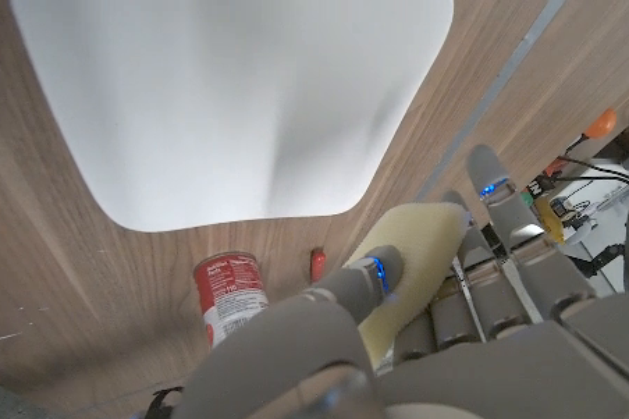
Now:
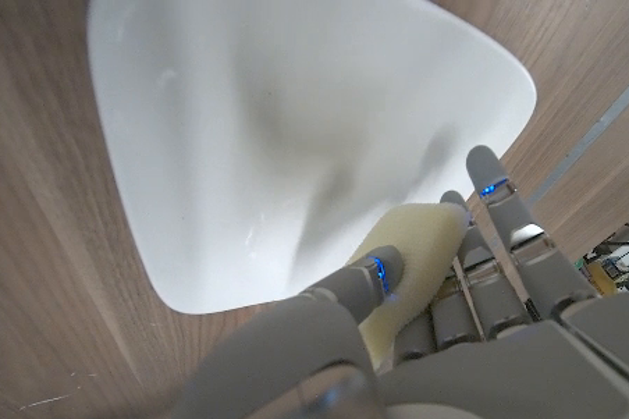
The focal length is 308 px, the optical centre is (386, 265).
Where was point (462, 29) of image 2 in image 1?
out of view
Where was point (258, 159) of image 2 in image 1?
[186, 59]
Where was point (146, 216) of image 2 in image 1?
[76, 117]
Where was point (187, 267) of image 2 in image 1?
[128, 179]
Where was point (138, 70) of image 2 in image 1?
out of view
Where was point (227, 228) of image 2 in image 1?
[165, 138]
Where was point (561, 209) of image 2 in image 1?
[499, 135]
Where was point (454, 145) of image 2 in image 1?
[382, 53]
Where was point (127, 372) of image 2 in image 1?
[81, 306]
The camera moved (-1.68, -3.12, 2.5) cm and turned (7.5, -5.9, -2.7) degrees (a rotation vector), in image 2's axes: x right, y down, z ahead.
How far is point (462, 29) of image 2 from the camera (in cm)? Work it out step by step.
Match in image 1: out of view, so can't triangulate
Depth ≈ 13.6 cm
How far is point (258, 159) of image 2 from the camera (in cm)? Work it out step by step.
Match in image 1: (186, 59)
Lens distortion: small, but non-square pixels can throw off triangulation
Depth ≈ 15.9 cm
